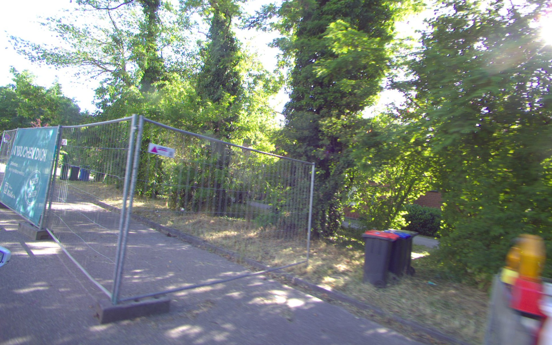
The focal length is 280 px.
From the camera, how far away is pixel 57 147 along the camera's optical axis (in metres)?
5.13

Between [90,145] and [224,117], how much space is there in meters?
12.6

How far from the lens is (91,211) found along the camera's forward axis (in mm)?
8845

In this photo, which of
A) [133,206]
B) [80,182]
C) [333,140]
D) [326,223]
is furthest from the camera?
[80,182]

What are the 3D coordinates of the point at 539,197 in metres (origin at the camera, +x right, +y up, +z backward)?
(3.86, -0.25, -4.17)

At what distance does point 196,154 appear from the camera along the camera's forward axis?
33.2ft

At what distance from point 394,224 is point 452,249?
4104 millimetres

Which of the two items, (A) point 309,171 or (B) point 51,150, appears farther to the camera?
(A) point 309,171

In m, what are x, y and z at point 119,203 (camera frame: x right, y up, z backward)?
(-5.92, -0.83, -10.63)

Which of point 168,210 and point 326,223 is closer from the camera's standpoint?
point 326,223

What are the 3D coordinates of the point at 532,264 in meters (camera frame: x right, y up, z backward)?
(3.90, -1.24, -4.34)

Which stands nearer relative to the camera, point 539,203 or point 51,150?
point 539,203

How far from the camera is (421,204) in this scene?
67.7 feet

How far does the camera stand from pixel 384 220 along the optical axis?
34.9ft

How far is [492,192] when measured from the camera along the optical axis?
4.85m

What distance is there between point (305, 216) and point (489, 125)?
4069mm

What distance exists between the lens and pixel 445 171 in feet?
22.1

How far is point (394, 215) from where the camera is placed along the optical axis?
1039 centimetres

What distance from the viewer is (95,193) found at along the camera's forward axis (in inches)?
483

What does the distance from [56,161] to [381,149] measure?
6.13 m

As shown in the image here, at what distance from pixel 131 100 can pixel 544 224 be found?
39.4ft

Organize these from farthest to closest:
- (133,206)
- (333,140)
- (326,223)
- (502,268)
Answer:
(133,206) > (333,140) > (326,223) > (502,268)

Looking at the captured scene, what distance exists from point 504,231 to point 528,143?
57.0 inches
